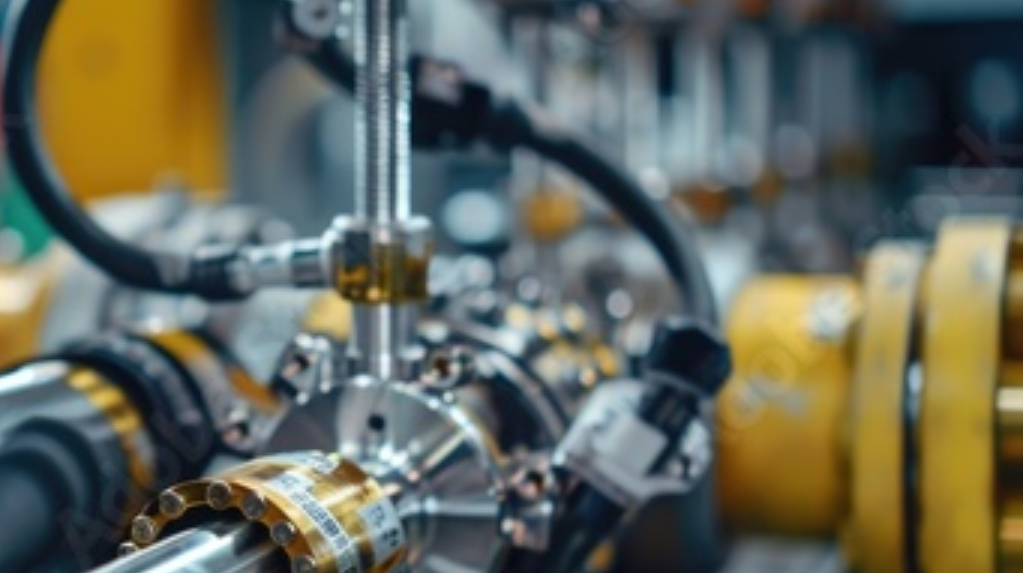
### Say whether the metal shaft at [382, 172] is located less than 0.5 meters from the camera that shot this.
No

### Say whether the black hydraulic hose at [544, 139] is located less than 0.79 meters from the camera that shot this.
No

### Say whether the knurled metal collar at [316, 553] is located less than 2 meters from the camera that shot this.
Yes

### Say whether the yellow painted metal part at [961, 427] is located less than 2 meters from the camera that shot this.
Yes

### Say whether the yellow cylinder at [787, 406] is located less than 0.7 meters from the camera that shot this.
No

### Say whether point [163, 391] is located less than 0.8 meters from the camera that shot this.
No

